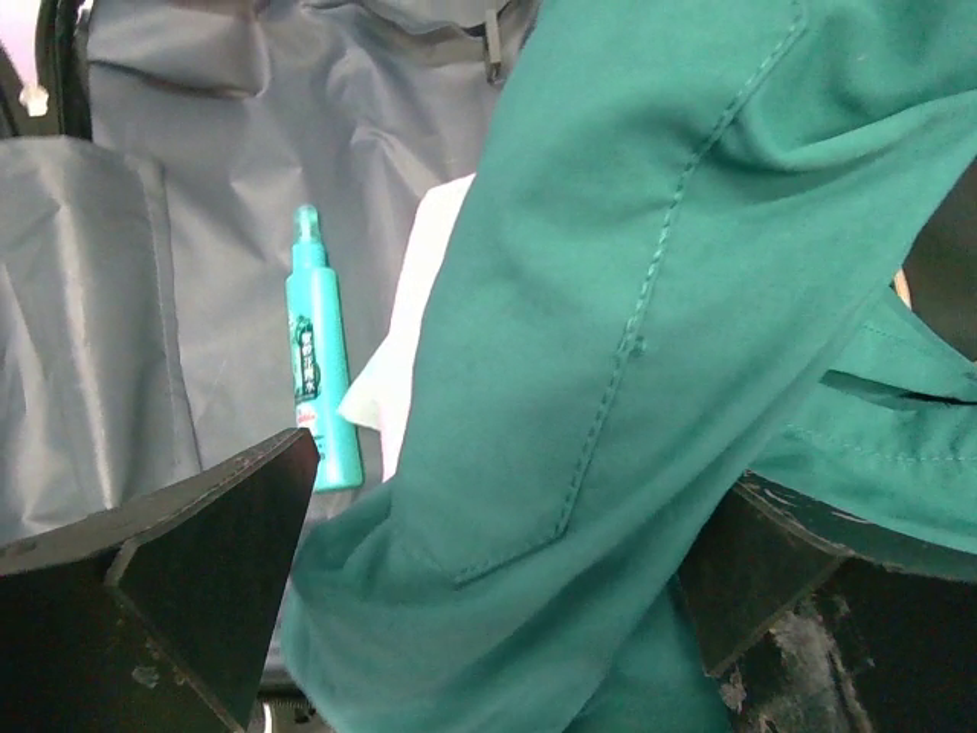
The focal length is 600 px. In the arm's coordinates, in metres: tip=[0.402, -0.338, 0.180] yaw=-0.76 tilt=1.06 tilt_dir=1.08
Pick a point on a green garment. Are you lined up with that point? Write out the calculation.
Green garment: pixel (710, 182)
Where the gripper would land if lowered vertically: (483, 449)
Offset right in the picture ~ 0.059 m
Offset up in the picture ~ 0.040 m
Picture right, in the arm's axes = (cos(yaw), sin(yaw)) = (cos(-0.76), sin(-0.76)) = (0.725, -0.689)
Picture up, in the arm's axes = (-sin(yaw), cos(yaw)) = (0.689, 0.725)
Move = offset right * picture right + offset up * picture up = 0.059 * (0.725, -0.689) + 0.040 * (0.689, 0.725) = (0.070, -0.012) m
Target = tip + move = (0.402, -0.338) + (0.070, -0.012) = (0.472, -0.350) m
Length of the move = sqrt(0.070**2 + (-0.012)**2) = 0.071 m
Lined up (within 0.02 m)? 0.071 >= 0.02, so no
